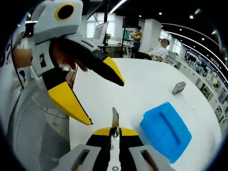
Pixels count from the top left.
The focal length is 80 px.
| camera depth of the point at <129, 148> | 51 millimeters |
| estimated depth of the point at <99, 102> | 260 millimeters |
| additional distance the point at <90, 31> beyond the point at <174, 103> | 2702 millimeters |
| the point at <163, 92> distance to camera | 332 millimeters |
